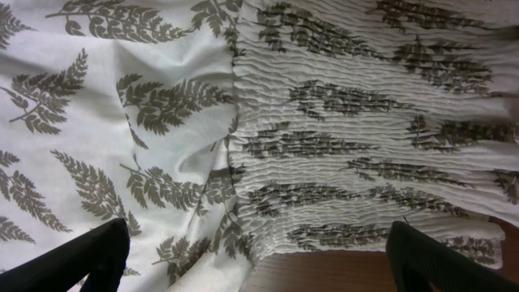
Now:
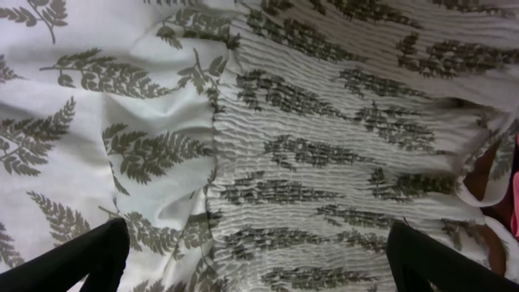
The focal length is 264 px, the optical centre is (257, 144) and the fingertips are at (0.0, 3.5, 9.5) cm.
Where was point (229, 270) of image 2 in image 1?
[254, 226]
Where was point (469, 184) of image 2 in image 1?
out of view
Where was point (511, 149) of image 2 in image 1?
out of view
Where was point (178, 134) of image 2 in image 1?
[195, 81]
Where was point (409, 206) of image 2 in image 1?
[455, 156]
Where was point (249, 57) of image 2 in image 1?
out of view
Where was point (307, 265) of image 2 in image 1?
[336, 221]
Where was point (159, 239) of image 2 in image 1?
[181, 195]
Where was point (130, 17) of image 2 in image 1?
out of view
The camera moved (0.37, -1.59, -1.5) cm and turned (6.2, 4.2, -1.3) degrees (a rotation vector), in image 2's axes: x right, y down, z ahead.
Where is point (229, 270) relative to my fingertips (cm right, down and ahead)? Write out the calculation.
Same point in image 1: (254, 226)
Lens distortion: small, but the shift is too small to rely on once the turn is undone
Depth ~ 20.8 cm
Right of the camera = (x - centre x) * depth / focal length = (229 - 257) * 20.8 / 264 = -2.2 cm
Down from the camera = (y - centre y) * depth / focal length = (270 - 144) * 20.8 / 264 = 9.9 cm
From the fingertips = (right, down, depth) - fingertips = (-2.2, 9.9, 20.8) - (0.0, 3.5, 9.5) = (-2.2, 6.4, 11.3) cm
Is that point where the fingertips would close? no
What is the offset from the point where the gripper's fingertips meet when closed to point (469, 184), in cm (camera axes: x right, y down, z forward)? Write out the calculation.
Same point in image 1: out of view, so can't triangulate
Depth ~ 18.4 cm
Right of the camera ~ 15.0 cm
Down from the camera ~ 2.8 cm
From the fingertips = (right, down, depth) - fingertips = (15.0, 2.8, 18.4) - (0.0, 3.5, 9.5) = (15.0, -0.7, 8.9) cm
Is that point where the fingertips would close? no
